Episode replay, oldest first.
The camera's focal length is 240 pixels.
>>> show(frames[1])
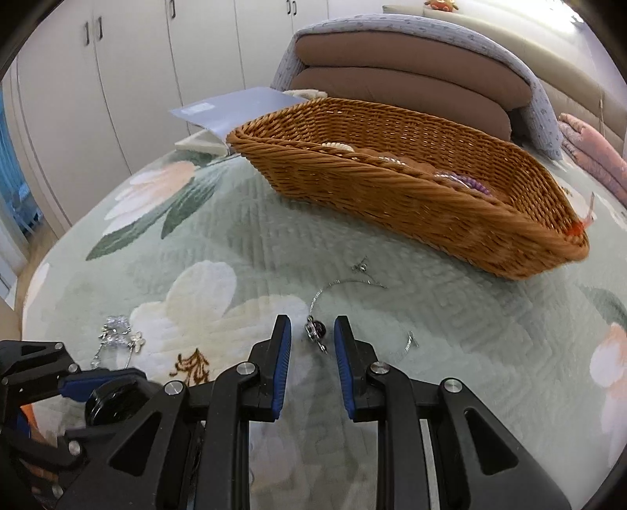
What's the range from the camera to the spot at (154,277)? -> About 15.7cm
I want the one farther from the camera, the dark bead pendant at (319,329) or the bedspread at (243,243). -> The bedspread
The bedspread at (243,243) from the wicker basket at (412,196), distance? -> About 12.2cm
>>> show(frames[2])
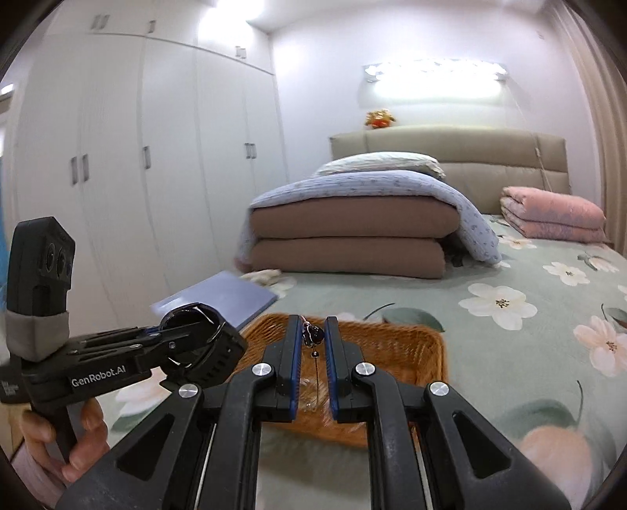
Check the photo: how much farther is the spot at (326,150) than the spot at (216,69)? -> About 66.0cm
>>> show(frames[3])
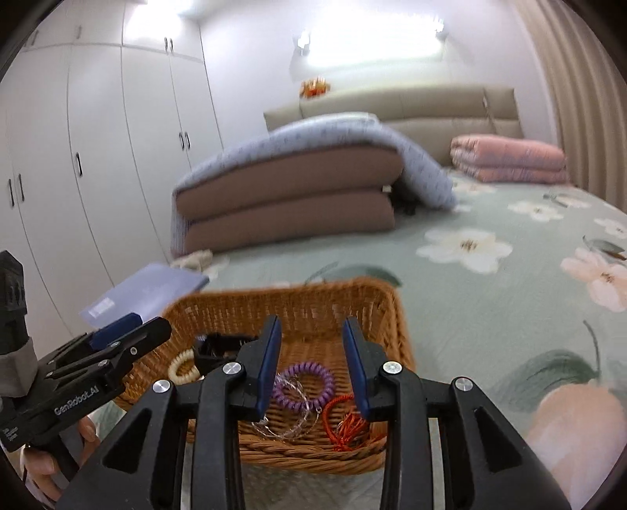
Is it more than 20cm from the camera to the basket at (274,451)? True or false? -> False
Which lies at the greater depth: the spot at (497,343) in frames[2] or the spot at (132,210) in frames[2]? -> The spot at (132,210) in frames[2]
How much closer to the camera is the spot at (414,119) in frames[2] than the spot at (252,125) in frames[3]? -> 23.2cm
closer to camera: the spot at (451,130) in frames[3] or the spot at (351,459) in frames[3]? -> The spot at (351,459) in frames[3]
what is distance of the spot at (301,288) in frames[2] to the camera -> About 63.7cm
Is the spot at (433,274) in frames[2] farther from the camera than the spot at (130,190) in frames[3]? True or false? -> False
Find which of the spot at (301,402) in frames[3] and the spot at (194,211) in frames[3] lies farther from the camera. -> The spot at (194,211) in frames[3]
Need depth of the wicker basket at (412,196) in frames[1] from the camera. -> About 12.3cm
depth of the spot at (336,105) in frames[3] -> About 134.9cm
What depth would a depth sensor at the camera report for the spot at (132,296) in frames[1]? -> About 14.6cm
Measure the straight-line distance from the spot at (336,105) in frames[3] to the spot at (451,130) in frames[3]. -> About 77.4cm
